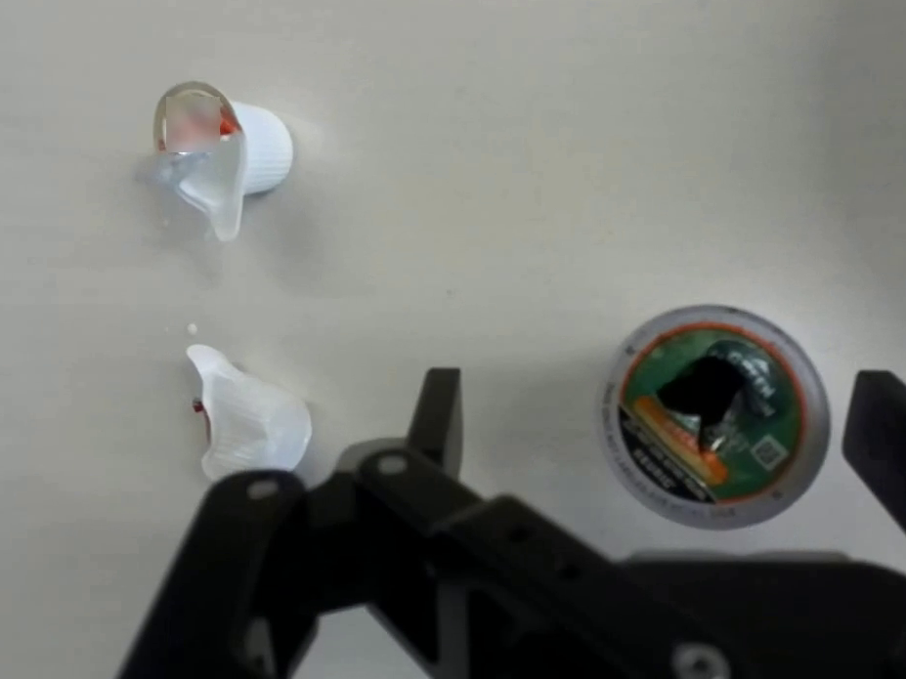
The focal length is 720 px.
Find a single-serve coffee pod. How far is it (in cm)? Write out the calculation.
Location: (223, 140)
Endpoints: (176, 193), (250, 105)
Apparent span = √((250 - 176)² + (193 - 105)²) = 115 px
Real span ≈ 3.4 cm
Depth = focal length · real span / apparent span = 720 · 3.4 / 115 = 21.3 cm
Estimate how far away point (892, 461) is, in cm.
14.2
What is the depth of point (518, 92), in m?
0.21
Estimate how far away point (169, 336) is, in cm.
26.0
